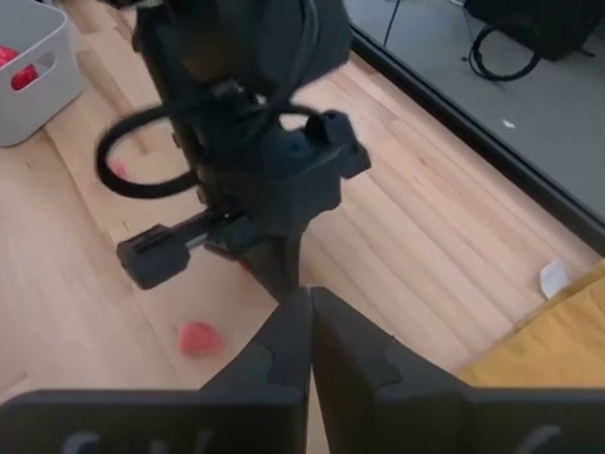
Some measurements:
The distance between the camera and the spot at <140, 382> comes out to 29.4 cm.
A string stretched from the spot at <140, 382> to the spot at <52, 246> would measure 14.8 cm.
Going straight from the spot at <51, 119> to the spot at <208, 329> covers 30.3 cm.
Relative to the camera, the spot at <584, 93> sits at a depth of 201.0 cm.
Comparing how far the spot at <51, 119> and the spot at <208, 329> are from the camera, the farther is the spot at <51, 119>.
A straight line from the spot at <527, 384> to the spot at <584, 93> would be 218.0 cm long.
